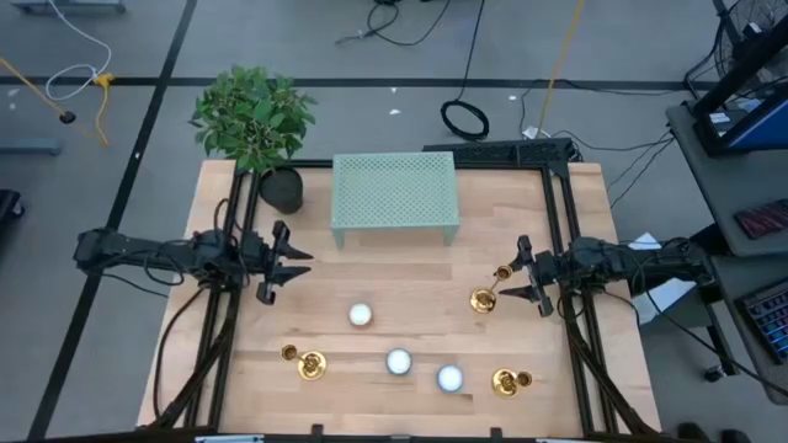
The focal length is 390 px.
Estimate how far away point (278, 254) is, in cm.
85.9
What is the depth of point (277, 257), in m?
0.854
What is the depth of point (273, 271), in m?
0.813
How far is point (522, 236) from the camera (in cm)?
88.4
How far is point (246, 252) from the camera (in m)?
0.778
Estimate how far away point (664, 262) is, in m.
0.838
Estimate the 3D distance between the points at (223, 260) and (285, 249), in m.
0.124
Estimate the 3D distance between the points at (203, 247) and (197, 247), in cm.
1.5
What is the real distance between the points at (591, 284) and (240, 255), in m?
0.786
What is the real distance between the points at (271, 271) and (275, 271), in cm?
1.4
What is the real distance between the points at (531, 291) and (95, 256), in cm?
92.5
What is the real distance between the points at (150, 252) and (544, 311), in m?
0.837
